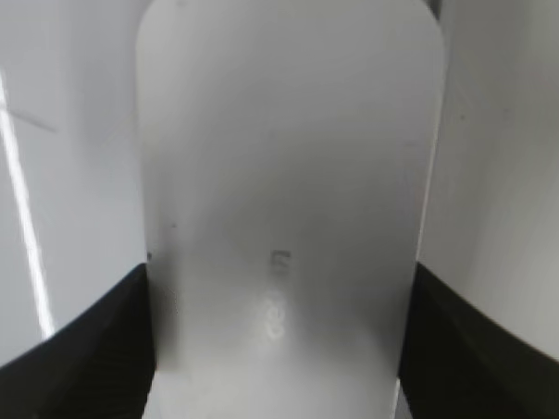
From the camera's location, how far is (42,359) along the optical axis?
7.7cm

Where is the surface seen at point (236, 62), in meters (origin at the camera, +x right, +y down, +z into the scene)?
(-0.008, -0.029, 0.088)

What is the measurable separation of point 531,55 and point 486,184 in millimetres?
42

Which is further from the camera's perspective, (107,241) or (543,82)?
(107,241)

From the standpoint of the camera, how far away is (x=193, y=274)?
3.99 inches

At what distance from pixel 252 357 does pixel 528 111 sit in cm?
11.4

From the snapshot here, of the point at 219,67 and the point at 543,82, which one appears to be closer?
the point at 219,67

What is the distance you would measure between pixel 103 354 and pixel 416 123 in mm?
73

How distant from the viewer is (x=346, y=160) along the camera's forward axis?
0.092 m

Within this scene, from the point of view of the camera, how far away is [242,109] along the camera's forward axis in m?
0.090

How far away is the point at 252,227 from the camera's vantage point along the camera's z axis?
9.7 cm

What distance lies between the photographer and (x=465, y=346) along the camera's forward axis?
0.260 ft

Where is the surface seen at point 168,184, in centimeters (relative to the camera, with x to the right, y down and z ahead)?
(-2.3, -0.5, 9.5)

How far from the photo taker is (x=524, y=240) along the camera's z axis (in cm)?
15.9

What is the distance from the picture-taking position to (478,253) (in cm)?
16.2

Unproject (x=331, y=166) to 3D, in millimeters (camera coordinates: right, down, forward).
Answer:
(11, -9, 93)

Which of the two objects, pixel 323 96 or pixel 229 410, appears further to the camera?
pixel 229 410

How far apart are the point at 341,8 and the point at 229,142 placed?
0.033 m

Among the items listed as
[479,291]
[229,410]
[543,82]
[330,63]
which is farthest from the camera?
[479,291]

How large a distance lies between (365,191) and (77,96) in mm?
110

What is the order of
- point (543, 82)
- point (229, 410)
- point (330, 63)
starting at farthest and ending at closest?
1. point (543, 82)
2. point (229, 410)
3. point (330, 63)

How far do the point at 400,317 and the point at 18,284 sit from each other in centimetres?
15.0

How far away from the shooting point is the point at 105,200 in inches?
6.50
